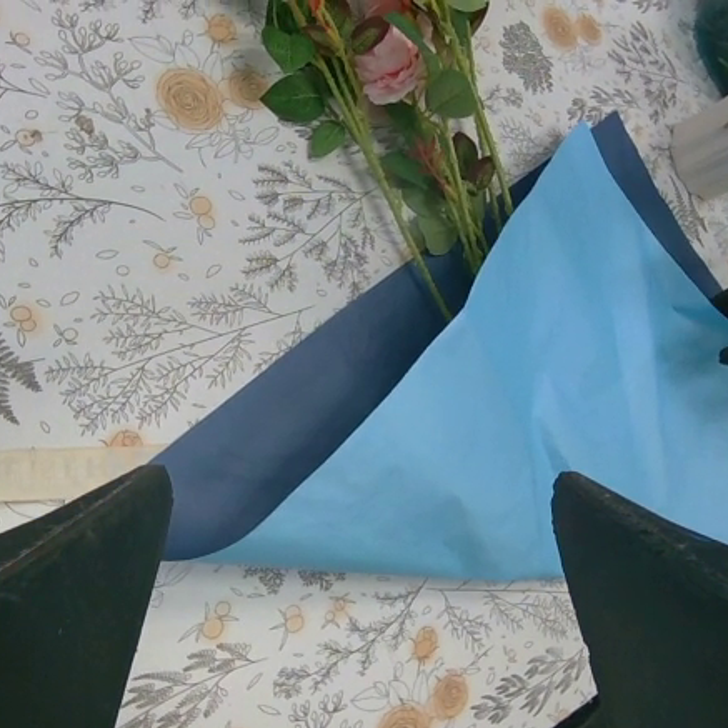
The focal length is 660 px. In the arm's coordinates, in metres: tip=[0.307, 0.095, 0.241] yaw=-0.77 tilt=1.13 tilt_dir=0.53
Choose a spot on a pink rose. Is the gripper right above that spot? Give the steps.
Pink rose: pixel (390, 70)
Spot straight below the gripper: (150, 507)
Gap right in the picture ≈ 0.122 m
Gap up in the picture ≈ 0.275 m
Picture right, in the arm's axes = (cos(yaw), sin(yaw)) = (cos(-0.77), sin(-0.77)) = (0.718, -0.696)
Picture up, in the arm's axes = (-sin(yaw), cos(yaw)) = (0.696, 0.718)
Move = gap right * picture right + gap up * picture up = 0.122 * (0.718, -0.696) + 0.275 * (0.696, 0.718) = (0.279, 0.113) m
Target = tip + move = (0.307, 0.095) + (0.279, 0.113) = (0.586, 0.208) m
Distance to move = sqrt(0.279^2 + 0.113^2) = 0.301 m
Lined up (within 0.02 m)? 0.301 >= 0.02, so no
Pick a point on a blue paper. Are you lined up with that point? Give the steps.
Blue paper: pixel (575, 362)
Spot straight below the gripper: (150, 507)
Gap right in the picture ≈ 0.292 m
Gap up in the picture ≈ 0.111 m
Picture right, in the arm's axes = (cos(yaw), sin(yaw)) = (cos(-0.77), sin(-0.77)) = (0.718, -0.696)
Picture up, in the arm's axes = (-sin(yaw), cos(yaw)) = (0.696, 0.718)
Move = gap right * picture right + gap up * picture up = 0.292 * (0.718, -0.696) + 0.111 * (0.696, 0.718) = (0.287, -0.124) m
Target = tip + move = (0.307, 0.095) + (0.287, -0.124) = (0.594, -0.029) m
Distance to move = sqrt(0.287^2 + (-0.124)^2) = 0.313 m
Lined up (within 0.02 m)? 0.313 >= 0.02, so no
